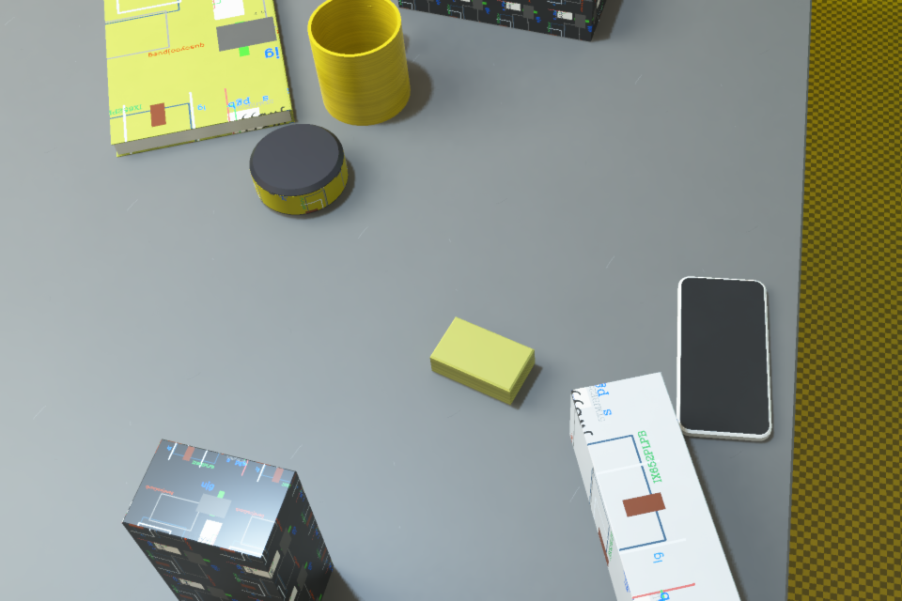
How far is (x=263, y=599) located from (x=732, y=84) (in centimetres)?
65.0

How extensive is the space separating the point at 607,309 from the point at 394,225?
0.671 ft

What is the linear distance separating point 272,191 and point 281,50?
0.19 m

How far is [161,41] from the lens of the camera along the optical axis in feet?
3.79

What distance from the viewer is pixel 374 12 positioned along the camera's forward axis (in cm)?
108.6

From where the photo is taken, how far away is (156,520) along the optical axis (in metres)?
0.71

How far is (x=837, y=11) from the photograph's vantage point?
6.965 ft

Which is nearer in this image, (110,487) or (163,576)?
(163,576)

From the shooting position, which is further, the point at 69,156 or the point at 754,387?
the point at 69,156

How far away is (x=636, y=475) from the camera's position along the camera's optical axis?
2.630ft

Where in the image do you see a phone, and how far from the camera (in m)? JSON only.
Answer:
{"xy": [723, 359], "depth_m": 0.919}

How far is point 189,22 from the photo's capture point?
1.17m

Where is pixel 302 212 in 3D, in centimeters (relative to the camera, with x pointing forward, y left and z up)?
(103.4, 13.2, 7.8)

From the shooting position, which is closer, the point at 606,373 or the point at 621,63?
the point at 606,373

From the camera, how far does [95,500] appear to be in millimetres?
895

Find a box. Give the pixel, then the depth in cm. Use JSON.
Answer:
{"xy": [227, 528], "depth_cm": 70.4}

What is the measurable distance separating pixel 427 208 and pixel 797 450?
0.84 m

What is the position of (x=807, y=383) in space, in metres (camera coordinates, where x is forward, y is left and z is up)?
(1.694, -0.519, -0.121)

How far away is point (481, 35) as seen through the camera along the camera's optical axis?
1.16 m
